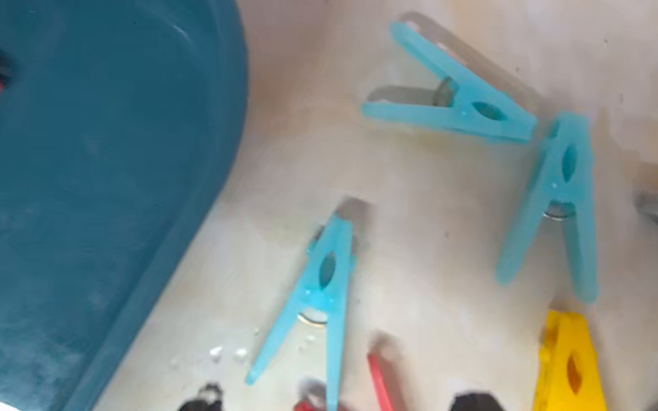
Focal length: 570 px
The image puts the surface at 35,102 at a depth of 7.8 inches.
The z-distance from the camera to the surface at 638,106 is 7.7 inches.
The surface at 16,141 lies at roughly 7.8 inches from the camera.
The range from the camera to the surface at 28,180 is 7.8 inches.
